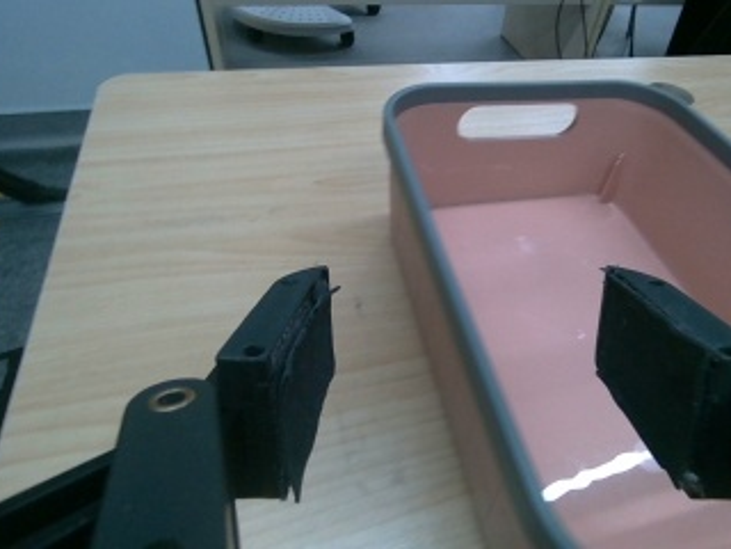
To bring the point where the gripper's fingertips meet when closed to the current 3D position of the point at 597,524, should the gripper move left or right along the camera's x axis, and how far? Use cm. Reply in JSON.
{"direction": "right", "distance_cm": 8.0}

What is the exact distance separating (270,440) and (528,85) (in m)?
0.288

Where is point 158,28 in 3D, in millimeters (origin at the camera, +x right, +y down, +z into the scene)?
(-500, -599, 1256)

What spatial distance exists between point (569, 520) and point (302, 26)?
72.71 inches

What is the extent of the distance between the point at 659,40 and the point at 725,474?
221.1 centimetres

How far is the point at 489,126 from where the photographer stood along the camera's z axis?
43.0 cm

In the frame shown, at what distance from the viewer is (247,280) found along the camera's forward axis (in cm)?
30.0

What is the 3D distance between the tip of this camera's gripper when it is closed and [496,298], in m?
0.189

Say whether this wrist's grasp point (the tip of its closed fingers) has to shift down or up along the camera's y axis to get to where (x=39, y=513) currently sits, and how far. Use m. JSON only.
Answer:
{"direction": "down", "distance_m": 0.021}

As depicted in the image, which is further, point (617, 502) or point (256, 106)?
point (256, 106)

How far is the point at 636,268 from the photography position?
1.013 ft

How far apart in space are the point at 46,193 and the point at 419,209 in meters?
1.363

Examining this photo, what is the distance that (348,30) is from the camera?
5.992 feet

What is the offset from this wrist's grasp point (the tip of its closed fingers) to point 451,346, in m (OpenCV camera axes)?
(0.013, 0.020, 0.078)

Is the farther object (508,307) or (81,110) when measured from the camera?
(81,110)

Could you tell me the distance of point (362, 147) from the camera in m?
0.400

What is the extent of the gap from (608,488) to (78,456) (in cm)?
23.7

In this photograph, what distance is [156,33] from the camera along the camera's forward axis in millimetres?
1260

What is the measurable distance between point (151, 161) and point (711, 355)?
38.4cm

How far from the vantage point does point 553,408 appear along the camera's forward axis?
9.58 inches

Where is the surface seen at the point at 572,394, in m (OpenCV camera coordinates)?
(0.108, 0.063, 0.249)

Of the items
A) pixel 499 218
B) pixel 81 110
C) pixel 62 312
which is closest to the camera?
pixel 62 312

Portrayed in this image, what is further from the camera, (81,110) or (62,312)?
(81,110)

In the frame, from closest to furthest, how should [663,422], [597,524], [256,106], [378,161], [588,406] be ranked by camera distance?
1. [663,422]
2. [597,524]
3. [588,406]
4. [378,161]
5. [256,106]

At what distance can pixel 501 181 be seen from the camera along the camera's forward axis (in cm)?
34.0

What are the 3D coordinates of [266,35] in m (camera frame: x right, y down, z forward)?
(-0.362, -0.883, 1.870)

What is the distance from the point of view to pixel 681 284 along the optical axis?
0.974 feet
